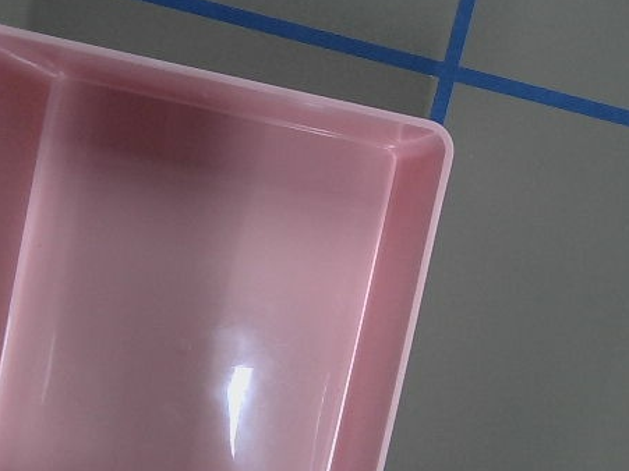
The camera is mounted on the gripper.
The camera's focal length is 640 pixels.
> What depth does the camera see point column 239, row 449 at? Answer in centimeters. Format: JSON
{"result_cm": 43.3}
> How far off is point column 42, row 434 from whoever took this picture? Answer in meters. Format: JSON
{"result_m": 0.429}
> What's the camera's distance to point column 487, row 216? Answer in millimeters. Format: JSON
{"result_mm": 424}
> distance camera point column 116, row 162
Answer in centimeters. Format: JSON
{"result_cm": 41.1}
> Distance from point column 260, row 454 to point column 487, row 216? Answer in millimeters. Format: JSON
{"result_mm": 219}
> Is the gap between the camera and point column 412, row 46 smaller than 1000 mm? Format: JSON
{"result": true}
